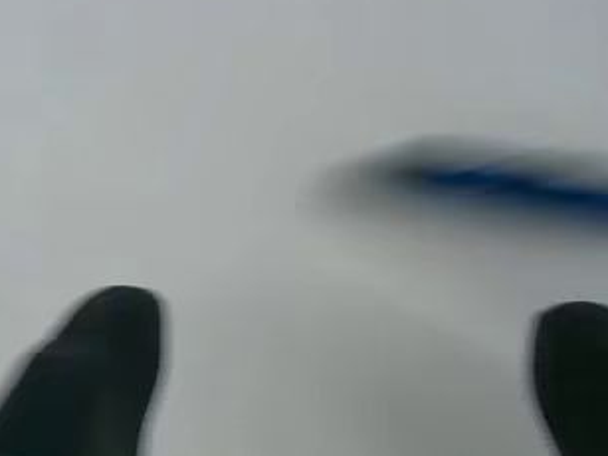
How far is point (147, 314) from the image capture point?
9.8 cm

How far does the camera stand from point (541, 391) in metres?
0.101

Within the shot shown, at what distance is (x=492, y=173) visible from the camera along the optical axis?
20.0 centimetres

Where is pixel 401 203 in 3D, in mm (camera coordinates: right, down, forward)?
(24, -6, 198)

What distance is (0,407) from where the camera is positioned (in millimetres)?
70

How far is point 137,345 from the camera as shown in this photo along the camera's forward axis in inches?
3.58

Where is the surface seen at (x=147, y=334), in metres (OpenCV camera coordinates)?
(-0.019, 0.013, 0.096)

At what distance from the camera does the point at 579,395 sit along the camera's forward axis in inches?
3.54

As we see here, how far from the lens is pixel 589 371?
88 mm

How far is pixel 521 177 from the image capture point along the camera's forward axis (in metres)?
0.198

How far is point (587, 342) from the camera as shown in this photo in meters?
0.089
